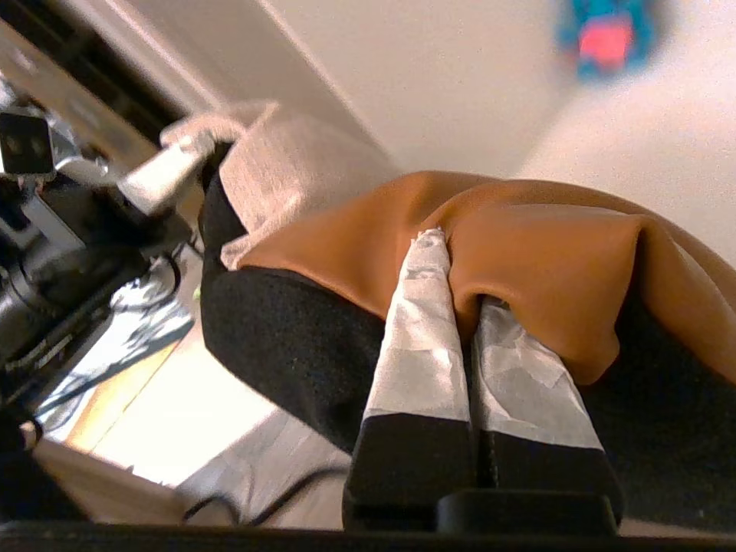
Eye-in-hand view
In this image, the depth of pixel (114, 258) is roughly 339 mm.
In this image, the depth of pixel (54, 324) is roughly 365 mm.
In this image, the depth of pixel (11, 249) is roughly 352 mm.
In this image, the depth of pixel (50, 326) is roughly 366 mm.
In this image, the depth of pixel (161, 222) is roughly 349 mm.
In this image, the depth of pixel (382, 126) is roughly 618 mm.
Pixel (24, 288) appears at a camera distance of 343 mm.
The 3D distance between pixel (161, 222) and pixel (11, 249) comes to 101 mm.
